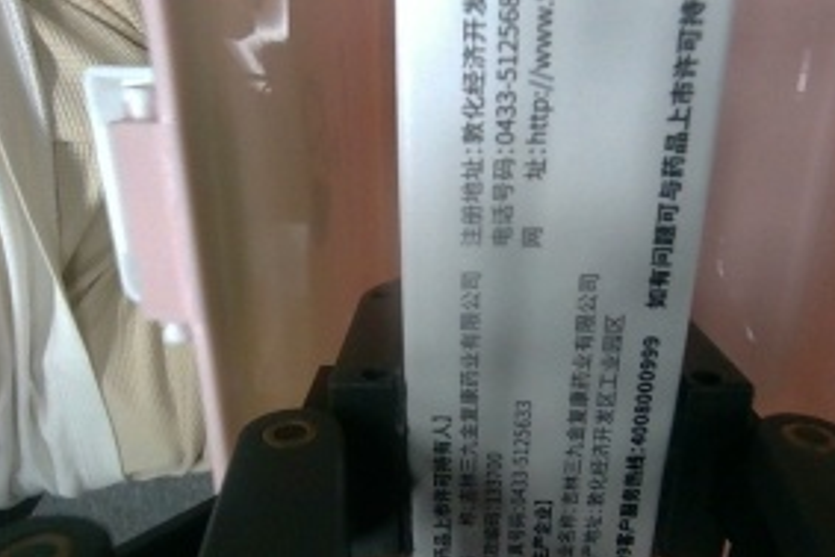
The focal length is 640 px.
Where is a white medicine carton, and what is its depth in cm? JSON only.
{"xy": [547, 246], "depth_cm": 6.4}
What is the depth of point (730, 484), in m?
0.08
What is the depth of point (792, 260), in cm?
21.6
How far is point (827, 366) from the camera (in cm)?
22.6
